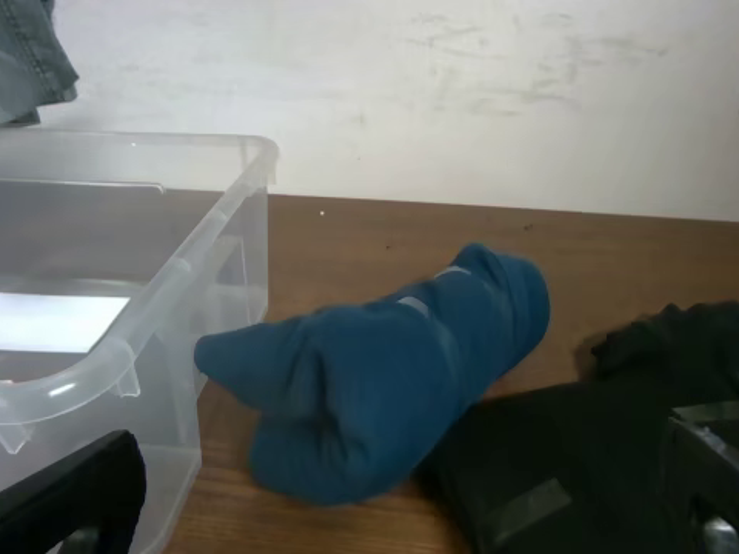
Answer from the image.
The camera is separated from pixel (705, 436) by 8.0 cm.
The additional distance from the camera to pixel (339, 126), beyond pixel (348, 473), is 38.4 cm.
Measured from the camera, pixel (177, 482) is 25.7 cm away.
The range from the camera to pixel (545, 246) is 53.0 cm.
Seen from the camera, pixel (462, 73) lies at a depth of 54.5 cm.
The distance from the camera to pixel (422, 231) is 55.8 cm.
